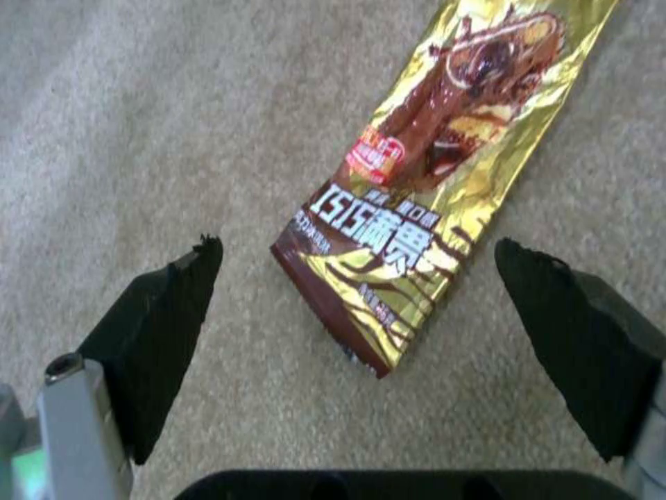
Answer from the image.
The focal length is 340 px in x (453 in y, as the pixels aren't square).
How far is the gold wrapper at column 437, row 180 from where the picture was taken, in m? 0.152 m
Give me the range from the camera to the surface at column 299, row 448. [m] 0.154 m
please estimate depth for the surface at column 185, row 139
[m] 0.227 m
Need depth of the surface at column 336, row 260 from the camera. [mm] 153 mm
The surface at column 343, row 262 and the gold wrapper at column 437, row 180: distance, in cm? 5.0 cm
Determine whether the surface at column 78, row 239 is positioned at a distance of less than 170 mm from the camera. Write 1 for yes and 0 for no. 0
